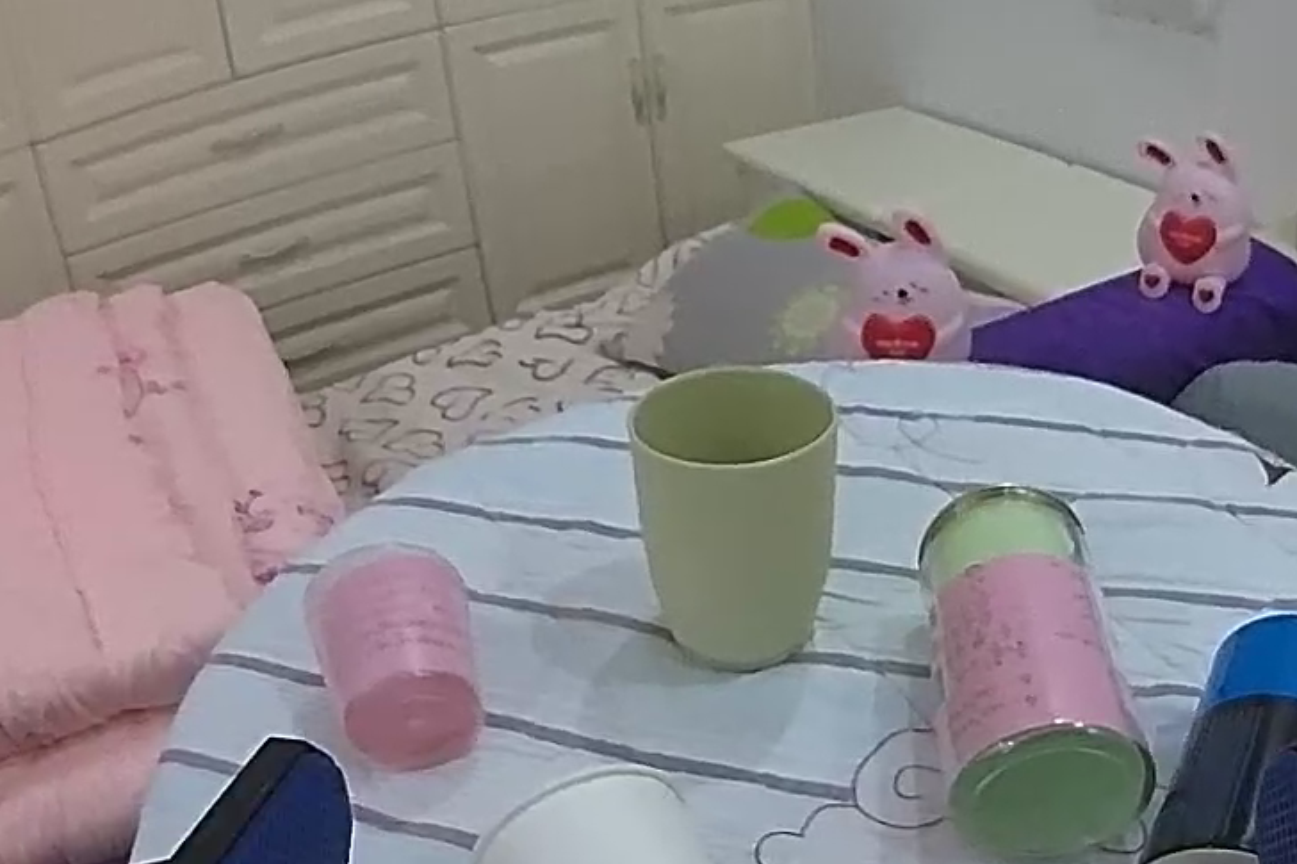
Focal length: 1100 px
<question>To keep the small pink cup at <394, 660> from colliding with the pink-and-green can at <1027, 677>, which sideways direction in the image should it not be moved, left or right?</question>
<answer>right</answer>
<question>In pixel coordinates, is x of the pink-and-green can at <1027, 677> minus x of the small pink cup at <394, 660> negative or positive?</question>
<answer>positive</answer>
